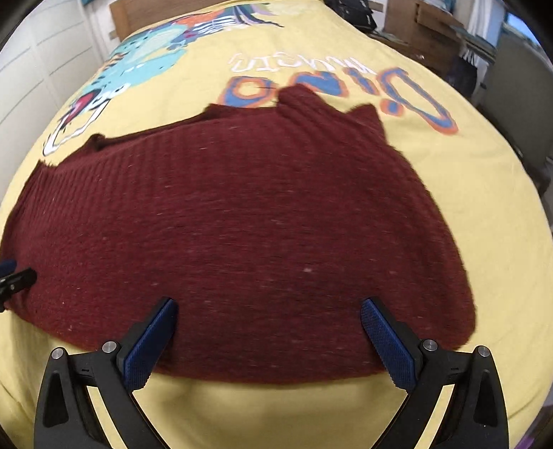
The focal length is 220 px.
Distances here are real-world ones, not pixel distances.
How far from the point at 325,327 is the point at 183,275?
0.079 metres

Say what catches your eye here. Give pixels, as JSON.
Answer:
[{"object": "grey chair", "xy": [521, 84]}]

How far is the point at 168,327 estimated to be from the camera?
87 mm

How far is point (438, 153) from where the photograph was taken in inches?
7.28

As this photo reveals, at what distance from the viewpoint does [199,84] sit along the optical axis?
0.278 m

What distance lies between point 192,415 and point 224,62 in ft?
1.613

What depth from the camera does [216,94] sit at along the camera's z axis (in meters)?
0.249

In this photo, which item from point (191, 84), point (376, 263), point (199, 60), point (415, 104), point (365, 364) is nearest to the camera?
point (365, 364)

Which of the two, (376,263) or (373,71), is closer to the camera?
(376,263)

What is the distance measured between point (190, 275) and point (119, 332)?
0.058 m

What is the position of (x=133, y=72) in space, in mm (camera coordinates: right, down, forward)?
(-403, -445, 417)

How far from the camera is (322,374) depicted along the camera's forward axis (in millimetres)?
89

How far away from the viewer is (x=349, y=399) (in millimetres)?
92

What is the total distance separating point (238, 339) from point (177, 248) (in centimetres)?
6.2

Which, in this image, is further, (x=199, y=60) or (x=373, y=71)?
(x=199, y=60)

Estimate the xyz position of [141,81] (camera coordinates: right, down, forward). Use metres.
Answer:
(-0.298, -0.325, 0.344)

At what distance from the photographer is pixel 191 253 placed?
116mm

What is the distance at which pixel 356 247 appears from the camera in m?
0.117
